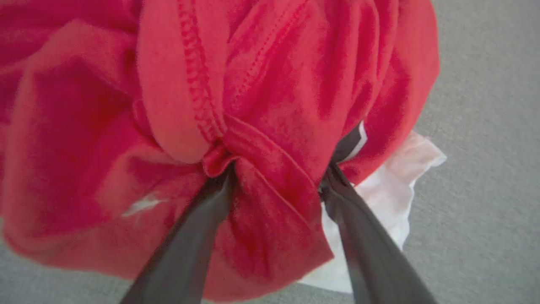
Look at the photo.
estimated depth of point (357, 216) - 7.0 cm
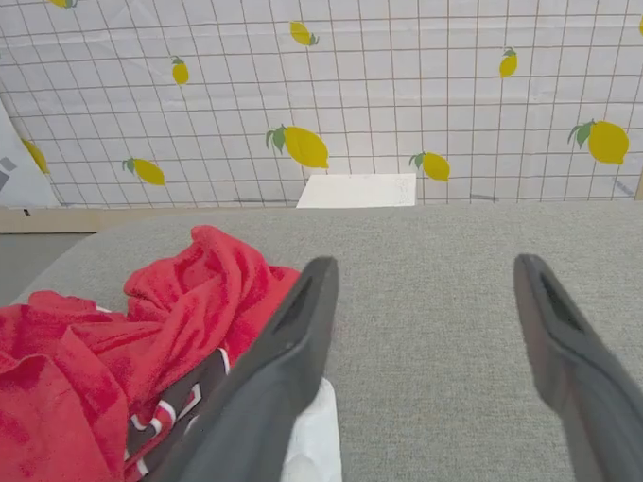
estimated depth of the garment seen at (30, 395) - 19.7 cm
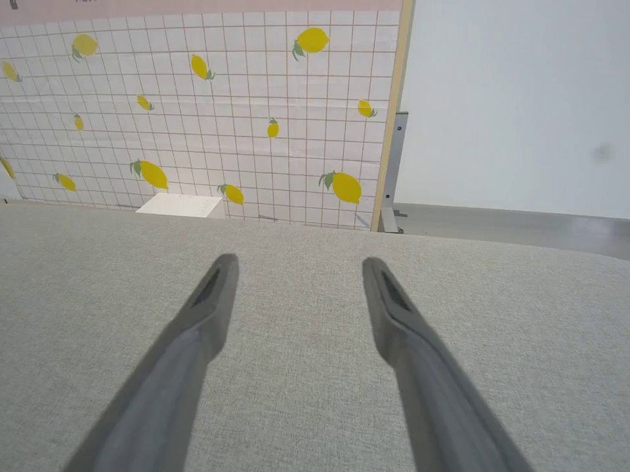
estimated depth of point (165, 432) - 5.8 cm
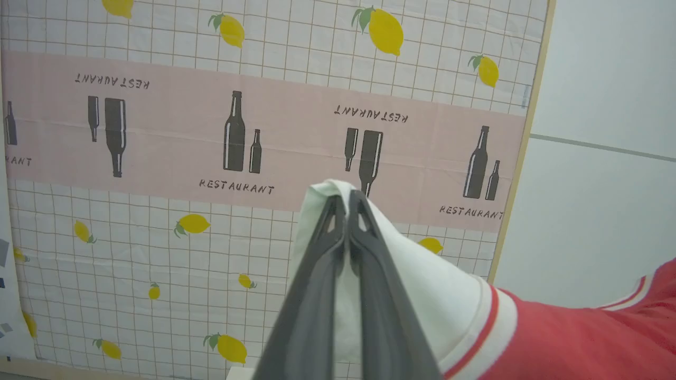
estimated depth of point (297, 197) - 62.9 cm
